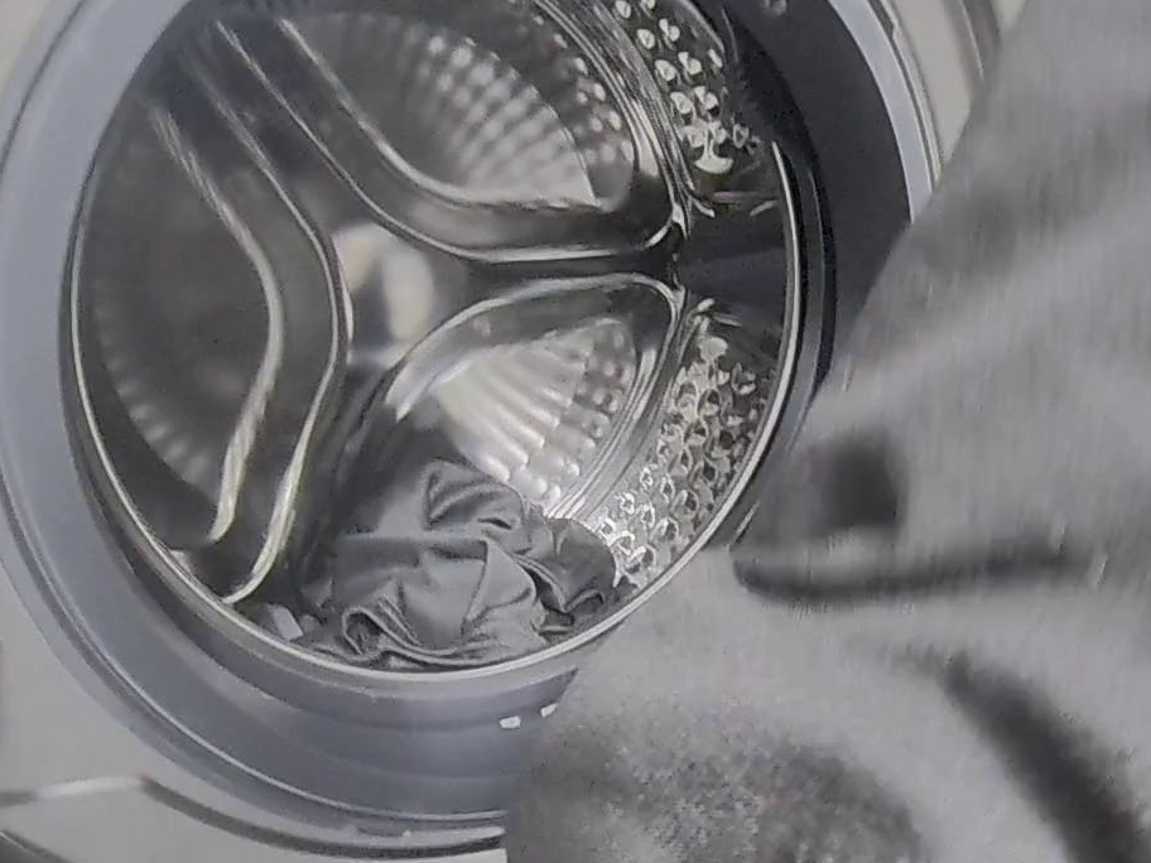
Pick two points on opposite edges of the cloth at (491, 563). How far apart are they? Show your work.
Real size ≈ 19.3 cm
Endpoints: (327, 563), (615, 563)
Apparent size = 615 - 327 = 288 px
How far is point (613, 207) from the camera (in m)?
0.50
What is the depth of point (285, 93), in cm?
32.6
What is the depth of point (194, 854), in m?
0.16
